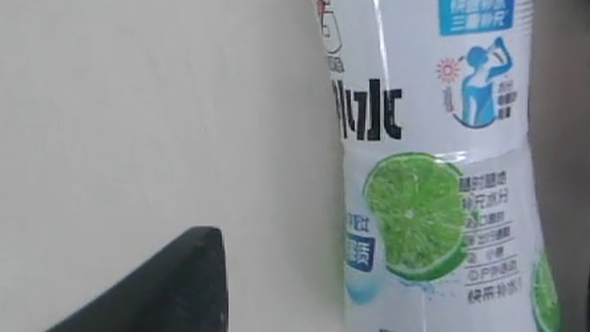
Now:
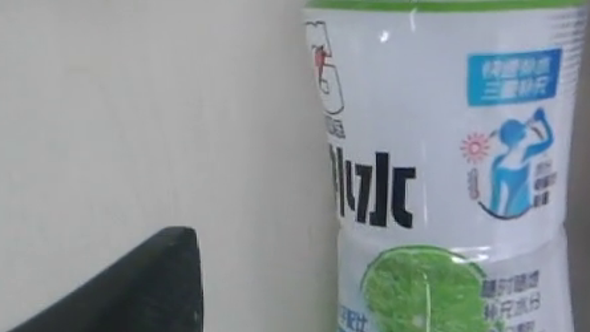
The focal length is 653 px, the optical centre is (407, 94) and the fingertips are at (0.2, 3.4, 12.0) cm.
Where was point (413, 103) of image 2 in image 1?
[397, 36]
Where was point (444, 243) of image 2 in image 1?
[428, 149]
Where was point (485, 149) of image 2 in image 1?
[456, 71]
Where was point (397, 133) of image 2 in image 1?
[385, 62]
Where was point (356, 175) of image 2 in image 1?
[354, 101]
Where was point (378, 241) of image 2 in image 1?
[374, 153]
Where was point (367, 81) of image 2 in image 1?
[359, 21]
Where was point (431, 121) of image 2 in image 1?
[411, 50]
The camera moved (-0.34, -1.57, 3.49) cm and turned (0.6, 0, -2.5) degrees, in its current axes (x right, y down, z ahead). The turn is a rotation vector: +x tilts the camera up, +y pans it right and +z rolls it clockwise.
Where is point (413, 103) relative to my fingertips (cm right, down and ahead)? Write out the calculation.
In image 1: (397, 36)
Lens distortion: small
Without the rotation = (397, 36) rotated by (-0.6, 0, 2.5) degrees = (399, 43)
Parallax in y = 43 - 103 = -60 px
Pixels from centre = 43 - 94 = -51 px
Depth = (focal length · move down - pixels from centre · move ahead) / parallax = (653 · (-1.57) - (-51) · 3.49) / (-60) = (-1025.21 - (-177.99)) / (-60) = -847.22 / (-60) = 14.1 cm
Right of the camera = (x - centre x) · depth / focal length = (413 - 407) · 14.1 / 653 = 0.1 cm
Down from the camera = (y - centre y) · depth / focal length = (103 - 94) · 14.1 / 653 = 0.2 cm
From the fingertips = (right, down, depth) - fingertips = (0.1, 0.2, 14.1) - (0.2, 3.4, 12.0) = (-0.1, -3.2, 2.1) cm
Between the fingers? no
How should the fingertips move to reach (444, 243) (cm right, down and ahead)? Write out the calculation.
In image 1: (428, 149)
Lens distortion: small
Without the rotation = (428, 149) rotated by (-0.6, 0, 2.5) degrees = (425, 157)
Parallax in y = 157 - 243 = -86 px
Pixels from centre = 157 - 94 = 63 px
Depth = (focal length · move down - pixels from centre · move ahead) / parallax = (653 · (-1.57) - 63 · 3.49) / (-86) = (-1025.21 - 219.87) / (-86) = -1245.08 / (-86) = 14.5 cm
Right of the camera = (x - centre x) · depth / focal length = (444 - 407) · 14.5 / 653 = 0.8 cm
Down from the camera = (y - centre y) · depth / focal length = (243 - 94) · 14.5 / 653 = 3.3 cm
From the fingertips = (right, down, depth) - fingertips = (0.8, 3.3, 14.5) - (0.2, 3.4, 12.0) = (0.6, -0.1, 2.5) cm
Between the fingers? no
